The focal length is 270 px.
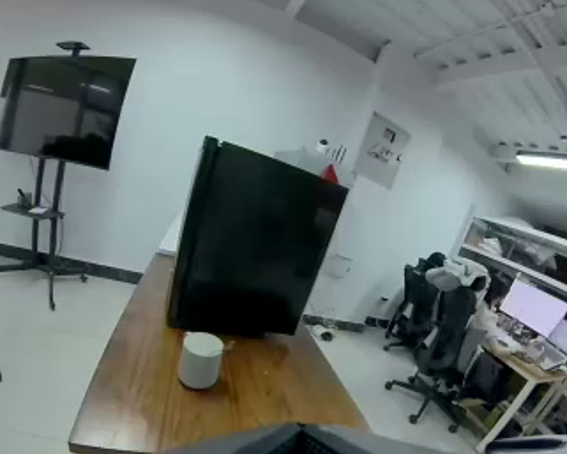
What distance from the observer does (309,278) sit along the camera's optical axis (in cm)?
73.1

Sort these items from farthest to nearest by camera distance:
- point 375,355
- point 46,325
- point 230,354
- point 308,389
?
point 375,355
point 46,325
point 230,354
point 308,389

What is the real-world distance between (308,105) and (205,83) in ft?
2.810

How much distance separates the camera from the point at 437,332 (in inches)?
64.80

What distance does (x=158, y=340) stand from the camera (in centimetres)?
57.1

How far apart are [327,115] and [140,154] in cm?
159.4

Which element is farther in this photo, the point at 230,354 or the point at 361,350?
the point at 361,350

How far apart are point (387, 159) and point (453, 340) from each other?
1.722 metres

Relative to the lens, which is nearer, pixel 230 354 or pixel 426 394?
pixel 230 354

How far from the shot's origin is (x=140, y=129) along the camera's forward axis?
6.629 ft

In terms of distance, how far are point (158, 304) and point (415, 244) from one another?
284.8cm

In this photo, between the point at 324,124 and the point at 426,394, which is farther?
the point at 324,124

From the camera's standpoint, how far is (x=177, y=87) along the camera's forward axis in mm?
2041

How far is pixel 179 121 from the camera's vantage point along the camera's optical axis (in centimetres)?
208.6

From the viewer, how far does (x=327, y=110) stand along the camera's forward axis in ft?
7.781

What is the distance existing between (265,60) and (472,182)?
274.9 cm

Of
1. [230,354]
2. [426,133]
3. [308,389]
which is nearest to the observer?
[308,389]

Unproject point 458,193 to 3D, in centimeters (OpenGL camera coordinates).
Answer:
(209.9, 49.4, -296.5)

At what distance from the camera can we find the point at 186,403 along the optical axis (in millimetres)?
407

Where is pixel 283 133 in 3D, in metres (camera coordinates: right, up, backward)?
(-0.002, 0.803, -2.312)

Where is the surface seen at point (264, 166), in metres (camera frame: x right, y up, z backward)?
(-0.045, 0.140, -0.633)

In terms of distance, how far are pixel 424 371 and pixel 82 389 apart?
2.160m

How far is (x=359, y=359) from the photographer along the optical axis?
217.6cm
